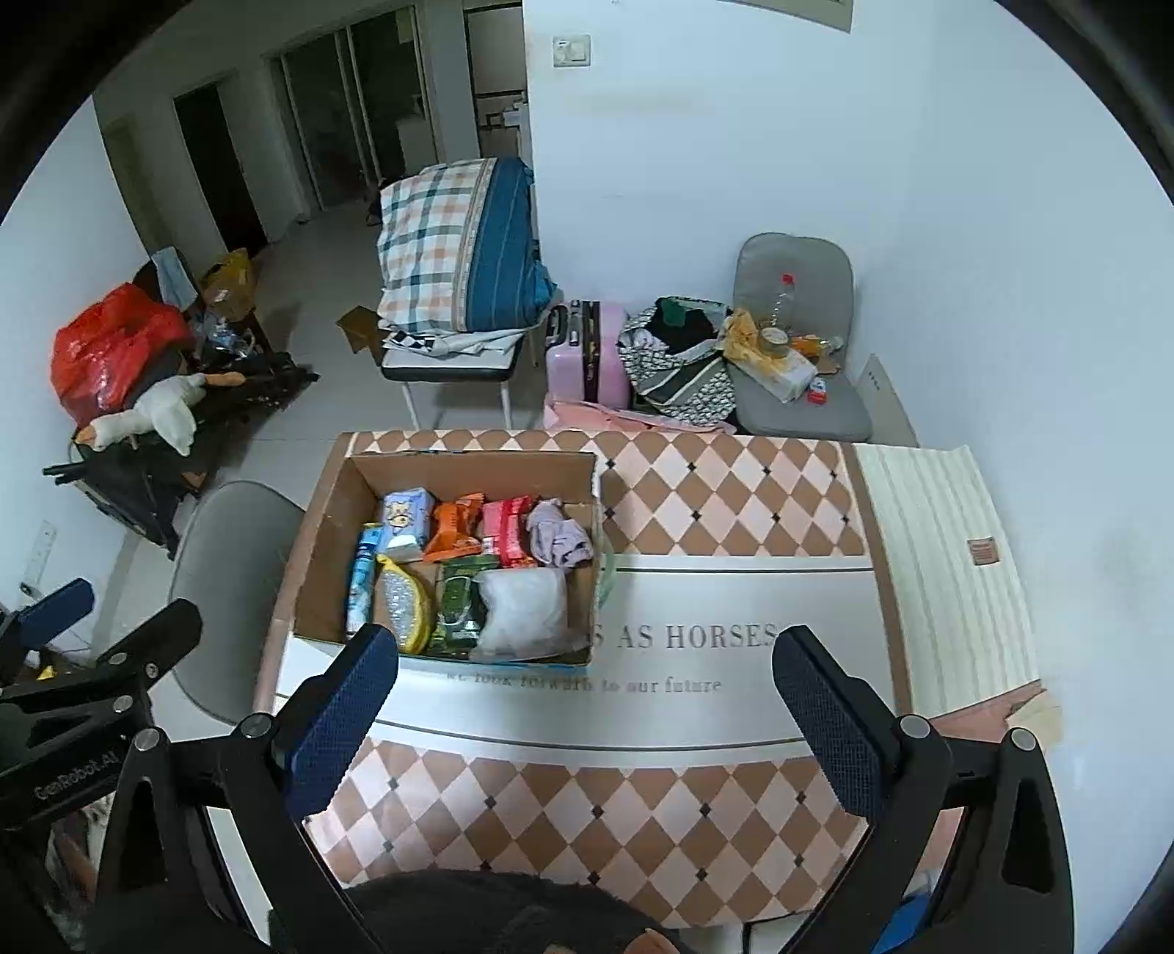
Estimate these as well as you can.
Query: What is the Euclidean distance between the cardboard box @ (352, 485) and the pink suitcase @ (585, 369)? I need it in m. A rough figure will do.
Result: Just about 0.74 m.
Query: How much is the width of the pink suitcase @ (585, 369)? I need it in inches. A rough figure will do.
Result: Something like 7 in.
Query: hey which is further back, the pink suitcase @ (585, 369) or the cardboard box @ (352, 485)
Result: The pink suitcase.
